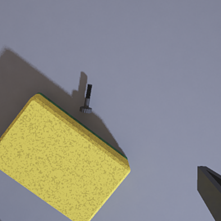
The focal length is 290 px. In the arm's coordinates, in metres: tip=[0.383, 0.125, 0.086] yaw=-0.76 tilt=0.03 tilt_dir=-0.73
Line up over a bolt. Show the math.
Bolt: at (87, 100)
Going straight down, the gripper lands at: (92, 127)
Error right in the image ≈ -0.003 m
Error up in the image ≈ 0.023 m
Image right, in the arm's axes = (cos(yaw), sin(yaw)) = (cos(-0.76), sin(-0.76)) = (0.725, -0.689)
Image up, in the arm's axes = (-sin(yaw), cos(yaw)) = (0.689, 0.725)
Move = error right · image right + error up · image up = -0.003 · (0.725, -0.689) + 0.023 · (0.689, 0.725) = (0.014, 0.019) m
Goal = tip + move = (0.383, 0.125) + (0.014, 0.019) = (0.397, 0.144) m
Length of the move = √(0.014² + 0.019²) = 0.024 m
Lined up already (within 0.02 m)? 0.024 ≥ 0.02, so no
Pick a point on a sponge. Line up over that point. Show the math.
Sponge: at (60, 159)
Going straight down, the gripper lands at: (92, 127)
Error right in the image ≈ -0.024 m
Error up in the image ≈ -0.016 m
Image right, in the arm's axes = (cos(yaw), sin(yaw)) = (cos(-0.76), sin(-0.76)) = (0.725, -0.689)
Image up, in the arm's axes = (-sin(yaw), cos(yaw)) = (0.689, 0.725)
Move = error right · image right + error up · image up = -0.024 · (0.725, -0.689) + (-0.016) · (0.689, 0.725) = (-0.028, 0.005) m
Goal = tip + move = (0.383, 0.125) + (-0.028, 0.005) = (0.355, 0.130) m
Length of the move = √((-0.028)² + 0.005²) = 0.028 m
Lined up already (within 0.02 m)? 0.028 ≥ 0.02, so no
